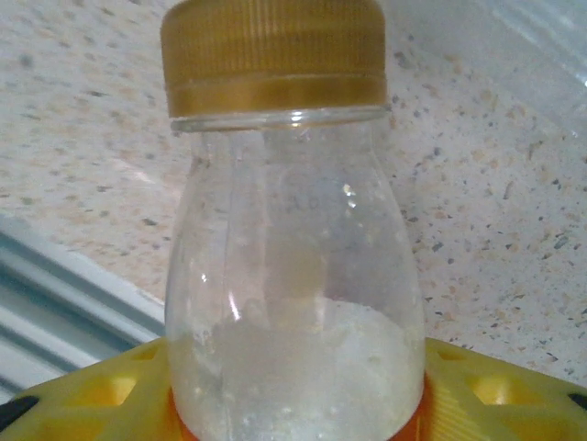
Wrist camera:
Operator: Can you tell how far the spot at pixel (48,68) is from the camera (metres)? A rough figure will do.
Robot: 0.13
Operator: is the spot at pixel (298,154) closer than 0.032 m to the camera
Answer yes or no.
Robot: no
